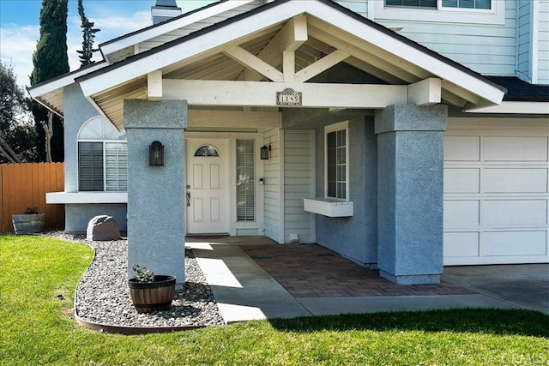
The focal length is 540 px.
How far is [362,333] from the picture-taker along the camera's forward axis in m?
5.19

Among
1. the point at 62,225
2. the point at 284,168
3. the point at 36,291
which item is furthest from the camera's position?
the point at 62,225

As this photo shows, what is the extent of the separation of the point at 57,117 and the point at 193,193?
11.2 meters

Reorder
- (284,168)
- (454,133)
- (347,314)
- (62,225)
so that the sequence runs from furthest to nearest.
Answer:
(62,225)
(284,168)
(454,133)
(347,314)

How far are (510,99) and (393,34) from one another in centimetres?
248

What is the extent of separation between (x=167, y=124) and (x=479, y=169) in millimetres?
5280

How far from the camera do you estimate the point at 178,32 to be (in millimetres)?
11461

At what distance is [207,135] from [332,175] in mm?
3643

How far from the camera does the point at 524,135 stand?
9.04 meters

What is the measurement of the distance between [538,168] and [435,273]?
320 cm

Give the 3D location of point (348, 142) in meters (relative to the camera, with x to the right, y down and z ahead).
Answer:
(1.28, -0.69, 9.23)

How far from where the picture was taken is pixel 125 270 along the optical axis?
27.6 feet

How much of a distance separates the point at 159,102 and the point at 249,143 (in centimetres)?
620

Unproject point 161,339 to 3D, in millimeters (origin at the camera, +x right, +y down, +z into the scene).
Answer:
(-1074, 1487, 5105)

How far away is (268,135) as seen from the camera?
12.4 metres

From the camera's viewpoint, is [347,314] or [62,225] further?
[62,225]

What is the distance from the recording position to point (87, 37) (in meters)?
26.0

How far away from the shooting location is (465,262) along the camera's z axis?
29.2ft

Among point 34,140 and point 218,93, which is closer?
point 218,93

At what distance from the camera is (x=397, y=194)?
7.32 metres

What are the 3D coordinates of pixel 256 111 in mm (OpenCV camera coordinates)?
(-398, -1554, 11562)

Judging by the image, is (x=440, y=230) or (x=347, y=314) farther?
(x=440, y=230)

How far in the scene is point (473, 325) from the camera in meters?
5.50
